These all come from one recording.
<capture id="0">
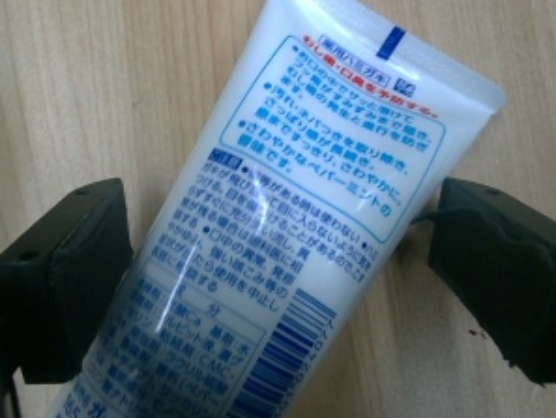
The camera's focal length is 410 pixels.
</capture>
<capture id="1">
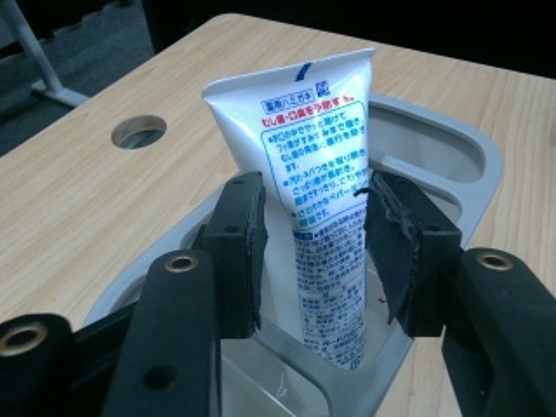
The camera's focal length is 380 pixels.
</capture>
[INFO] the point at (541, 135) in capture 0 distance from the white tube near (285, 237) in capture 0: 2.9 inches
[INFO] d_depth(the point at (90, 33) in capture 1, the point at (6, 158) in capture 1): 65.3 inches
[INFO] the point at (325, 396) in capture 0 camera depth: 4.1 inches
